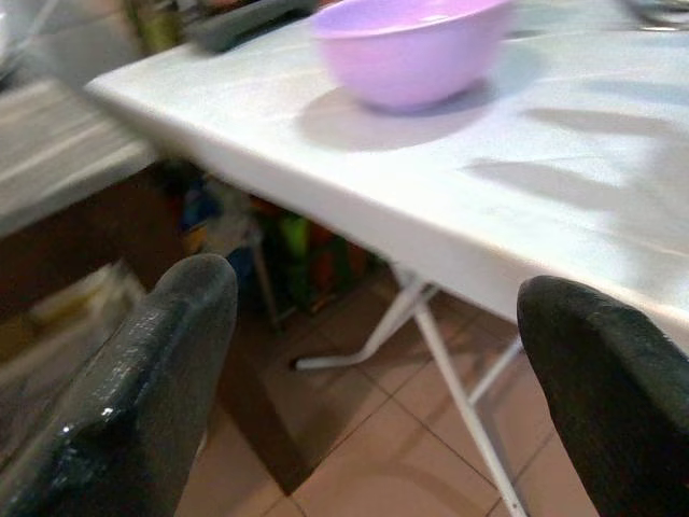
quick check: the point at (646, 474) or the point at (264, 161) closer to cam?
point at (646, 474)
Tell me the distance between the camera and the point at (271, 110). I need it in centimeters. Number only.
37.8
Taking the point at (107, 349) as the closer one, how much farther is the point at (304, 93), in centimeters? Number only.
33.4
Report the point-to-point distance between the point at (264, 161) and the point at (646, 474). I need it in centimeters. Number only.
29.0
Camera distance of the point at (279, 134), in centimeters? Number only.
33.4
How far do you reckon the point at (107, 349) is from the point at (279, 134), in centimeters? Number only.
29.3
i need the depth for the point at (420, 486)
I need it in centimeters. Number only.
80.2
